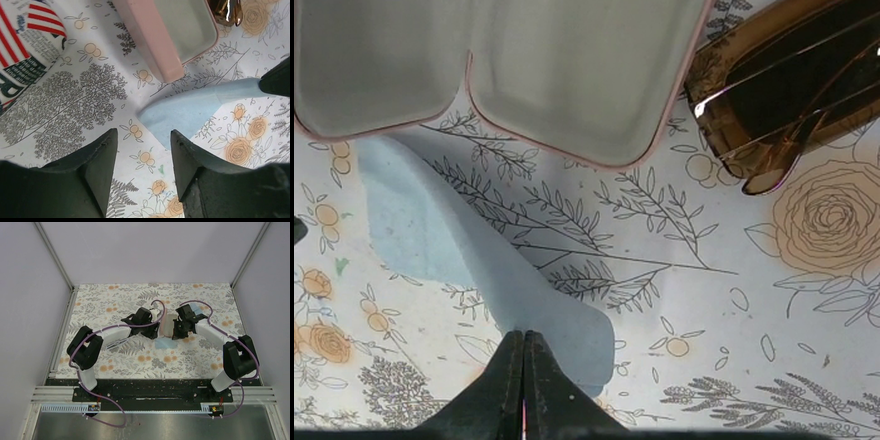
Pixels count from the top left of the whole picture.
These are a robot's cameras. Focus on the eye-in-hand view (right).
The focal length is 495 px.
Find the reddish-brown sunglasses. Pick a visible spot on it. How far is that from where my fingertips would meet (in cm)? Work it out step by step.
Where the fingertips would meet: pixel (521, 346), depth ≈ 14.9 cm
Reddish-brown sunglasses: pixel (805, 80), depth ≈ 14.1 cm
Ahead = object depth - fingertip depth = 14.1 - 14.9 = -0.8 cm
Right of the fingertips ≈ 8.2 cm
Down from the fingertips ≈ -7.7 cm
Straight-line distance = sqrt(ahead^2 + right^2 + down^2) = sqrt((-0.8)^2 + 8.2^2 + (-7.7)^2) = 11.3 cm
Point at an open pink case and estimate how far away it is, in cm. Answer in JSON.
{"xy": [485, 49], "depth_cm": 17.6}
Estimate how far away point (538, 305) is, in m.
0.158
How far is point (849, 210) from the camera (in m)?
0.163
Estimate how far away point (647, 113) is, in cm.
16.6
